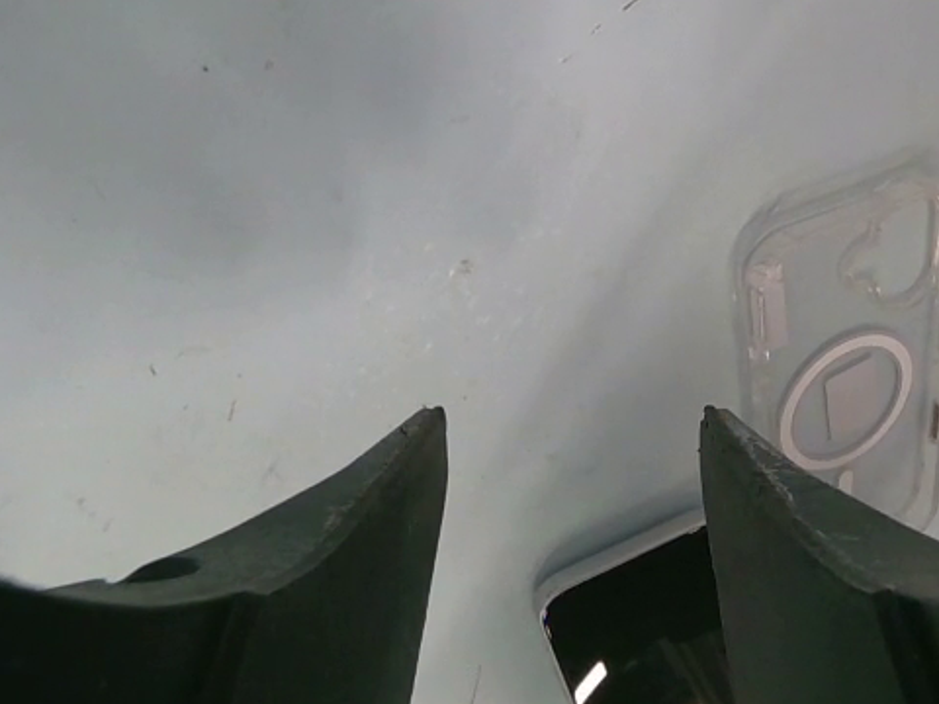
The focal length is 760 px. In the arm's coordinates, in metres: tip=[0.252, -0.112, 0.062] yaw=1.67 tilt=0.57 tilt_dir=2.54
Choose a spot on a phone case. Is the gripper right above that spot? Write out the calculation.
Phone case: pixel (851, 266)
Spot straight below the gripper: (489, 313)
Offset right in the picture ~ 0.113 m
Offset up in the picture ~ -0.005 m (measured in the arm's xy plane; from this camera angle, the point appears above the landing spot)
Picture right, in the arm's axes = (cos(yaw), sin(yaw)) = (cos(1.67), sin(1.67)) = (-0.099, 0.995)
Picture up, in the arm's axes = (-sin(yaw), cos(yaw)) = (-0.995, -0.099)
Move = offset right * picture right + offset up * picture up = 0.113 * (-0.099, 0.995) + (-0.005) * (-0.995, -0.099) = (-0.006, 0.113) m
Goal = tip + move = (0.252, -0.112) + (-0.006, 0.113) = (0.246, 0.001) m
Distance to move = sqrt((-0.006)**2 + 0.113**2) = 0.113 m
Lined up (within 0.02 m)? 0.113 >= 0.02, so no
